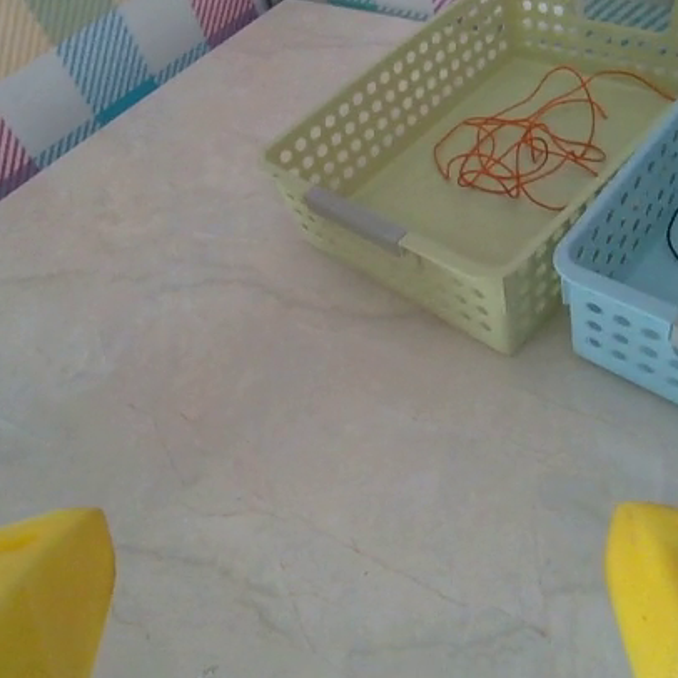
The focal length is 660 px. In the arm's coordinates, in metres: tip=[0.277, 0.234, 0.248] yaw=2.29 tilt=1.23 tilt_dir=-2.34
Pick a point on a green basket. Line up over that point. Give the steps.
Green basket: pixel (438, 224)
Spot straight below the gripper: below the picture
Gap right in the picture ≈ 0.014 m
Gap up in the picture ≈ 0.323 m
Picture right, in the arm's axes = (cos(yaw), sin(yaw)) = (cos(2.29), sin(2.29)) = (-0.659, 0.752)
Picture up, in the arm's axes = (-sin(yaw), cos(yaw)) = (-0.752, -0.659)
Move = gap right × picture right + gap up × picture up = 0.014 × (-0.659, 0.752) + 0.323 × (-0.752, -0.659) = (-0.252, -0.202) m
Target = tip + move = (0.277, 0.234) + (-0.252, -0.202) = (0.025, 0.032) m
Distance to move = √((-0.252)² + (-0.202)²) = 0.323 m
Already lined up (within 0.02 m)? 0.323 ≥ 0.02, so no
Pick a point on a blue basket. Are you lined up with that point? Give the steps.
Blue basket: pixel (667, 323)
Spot straight below the gripper: below the picture
Gap right in the picture ≈ 0.105 m
Gap up in the picture ≈ 0.144 m
Picture right, in the arm's axes = (cos(yaw), sin(yaw)) = (cos(2.29), sin(2.29)) = (-0.659, 0.752)
Picture up, in the arm's axes = (-sin(yaw), cos(yaw)) = (-0.752, -0.659)
Move = gap right × picture right + gap up × picture up = 0.105 × (-0.659, 0.752) + 0.144 × (-0.752, -0.659) = (-0.177, -0.016) m
Target = tip + move = (0.277, 0.234) + (-0.177, -0.016) = (0.100, 0.218) m
Distance to move = √((-0.177)² + (-0.016)²) = 0.178 m
Lined up (within 0.02 m)? 0.178 ≥ 0.02, so no
